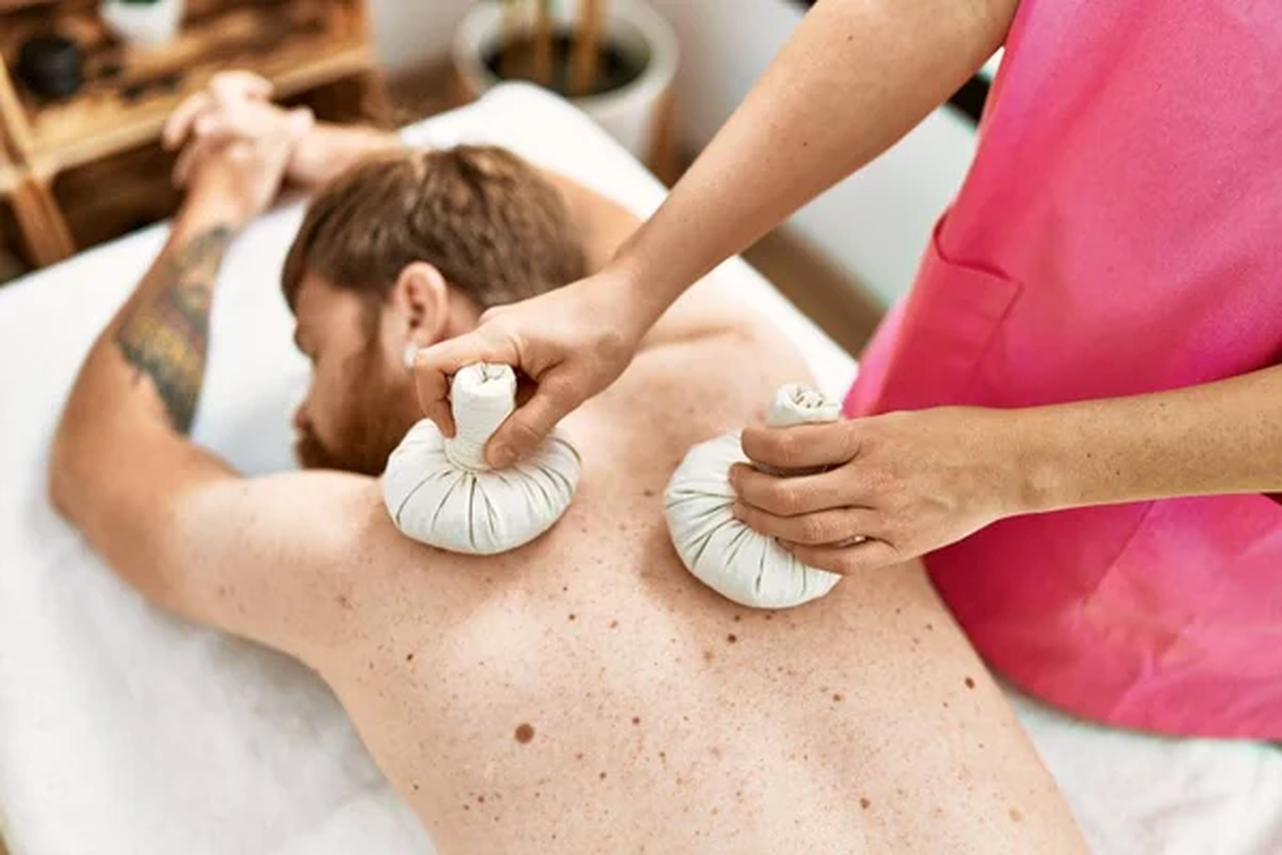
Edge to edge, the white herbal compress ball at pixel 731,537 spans 101mm.
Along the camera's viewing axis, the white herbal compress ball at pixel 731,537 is 938mm out.
